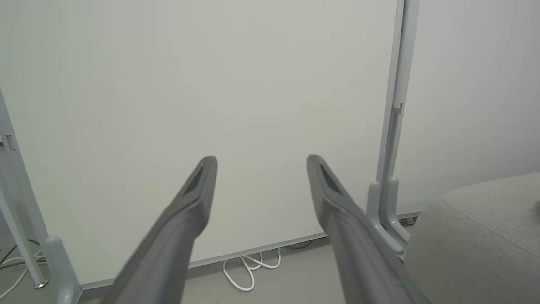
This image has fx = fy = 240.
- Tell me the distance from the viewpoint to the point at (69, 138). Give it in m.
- 0.523 m or so.
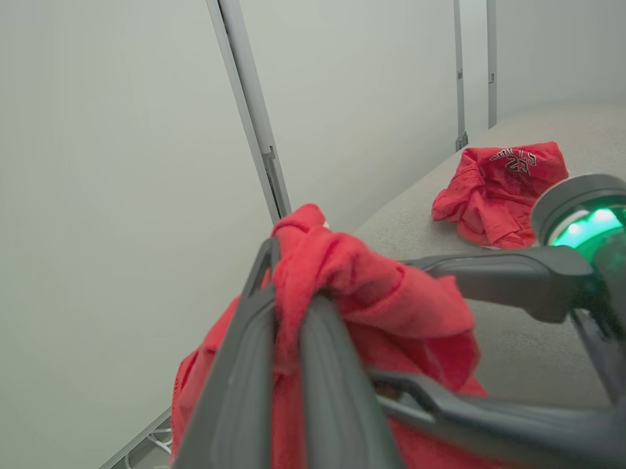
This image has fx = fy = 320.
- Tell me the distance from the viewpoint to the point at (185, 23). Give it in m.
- 0.565 m or so.
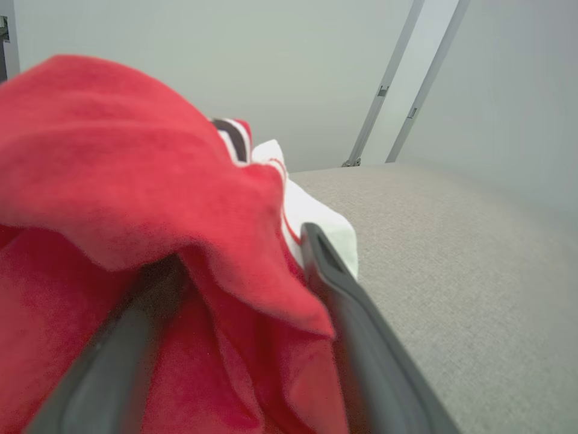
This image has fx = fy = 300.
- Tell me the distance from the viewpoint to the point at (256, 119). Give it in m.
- 0.781 m or so.
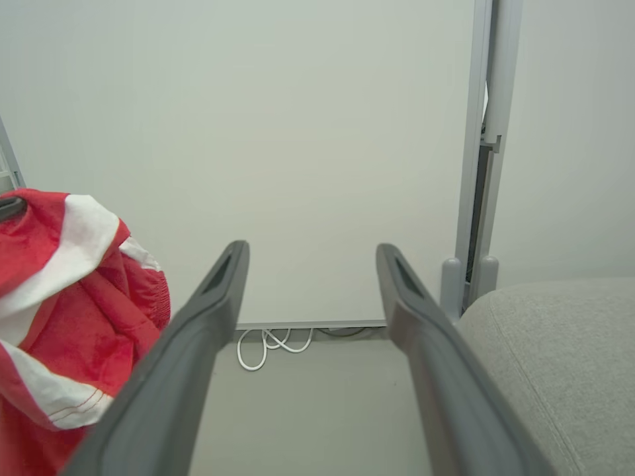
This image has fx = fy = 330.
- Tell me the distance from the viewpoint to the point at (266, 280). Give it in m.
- 0.771 m or so.
